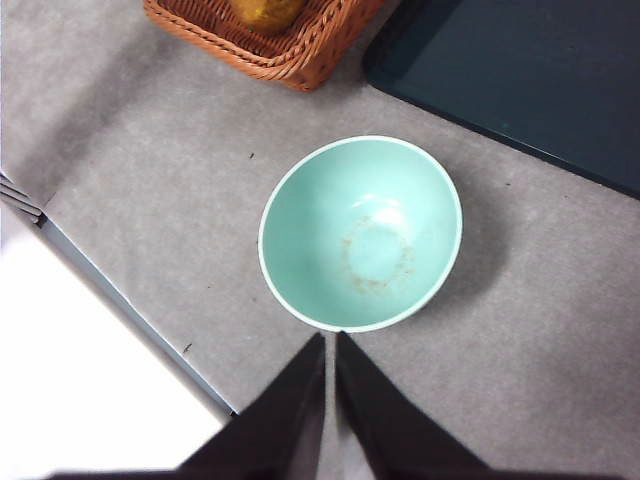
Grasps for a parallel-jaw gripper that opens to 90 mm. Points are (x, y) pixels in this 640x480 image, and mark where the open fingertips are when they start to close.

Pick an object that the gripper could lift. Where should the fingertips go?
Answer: [[366, 240], [380, 131]]

